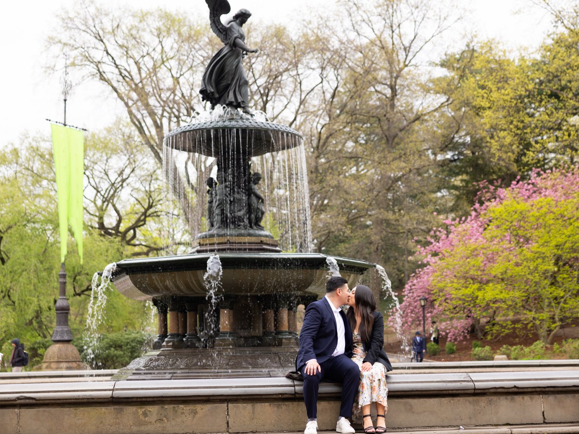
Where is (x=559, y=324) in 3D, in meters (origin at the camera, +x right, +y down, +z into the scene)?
(9.85, 3.92, 27.45)

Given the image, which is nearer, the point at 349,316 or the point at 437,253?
the point at 349,316

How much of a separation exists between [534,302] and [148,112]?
1731cm

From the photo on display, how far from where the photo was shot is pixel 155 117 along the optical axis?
31.7 m

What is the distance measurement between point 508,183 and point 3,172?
977 inches

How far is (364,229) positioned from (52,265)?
16558 millimetres

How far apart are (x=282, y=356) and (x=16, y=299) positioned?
1803cm

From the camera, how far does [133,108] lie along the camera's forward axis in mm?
32266

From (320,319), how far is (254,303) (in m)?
5.34

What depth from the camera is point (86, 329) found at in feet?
88.5

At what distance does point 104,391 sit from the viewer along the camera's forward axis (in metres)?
6.21

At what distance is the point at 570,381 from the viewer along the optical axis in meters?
6.59

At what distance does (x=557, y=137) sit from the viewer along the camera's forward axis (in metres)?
34.2

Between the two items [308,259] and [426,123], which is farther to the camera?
[426,123]

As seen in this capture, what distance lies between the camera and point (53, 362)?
71.9ft

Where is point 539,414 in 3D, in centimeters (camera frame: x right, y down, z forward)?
(218, 172, 656)

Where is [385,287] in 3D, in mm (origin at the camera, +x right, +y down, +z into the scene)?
(1830, 1345, 14327)

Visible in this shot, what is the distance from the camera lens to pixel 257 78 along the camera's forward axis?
31679 millimetres

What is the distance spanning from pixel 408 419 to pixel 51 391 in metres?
3.02

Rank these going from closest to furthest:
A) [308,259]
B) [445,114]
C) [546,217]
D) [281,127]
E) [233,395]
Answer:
1. [233,395]
2. [308,259]
3. [281,127]
4. [546,217]
5. [445,114]

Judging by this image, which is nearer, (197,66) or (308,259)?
(308,259)

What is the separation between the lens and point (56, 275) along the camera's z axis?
2747cm

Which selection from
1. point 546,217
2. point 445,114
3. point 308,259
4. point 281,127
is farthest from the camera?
point 445,114
